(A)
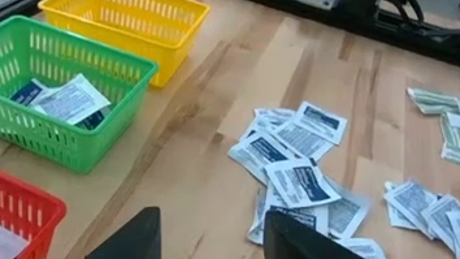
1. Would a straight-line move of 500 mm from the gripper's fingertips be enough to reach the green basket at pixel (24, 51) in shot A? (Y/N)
Y
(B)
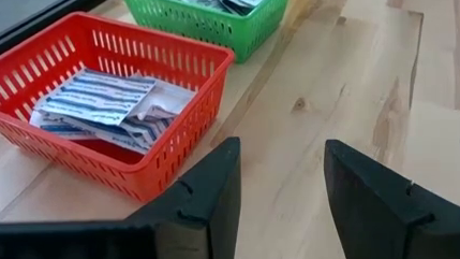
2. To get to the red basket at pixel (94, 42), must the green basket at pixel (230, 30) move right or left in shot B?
left
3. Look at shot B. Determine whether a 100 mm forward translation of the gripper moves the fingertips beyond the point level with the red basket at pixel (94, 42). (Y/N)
N
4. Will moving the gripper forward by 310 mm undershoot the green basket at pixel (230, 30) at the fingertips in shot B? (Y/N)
N
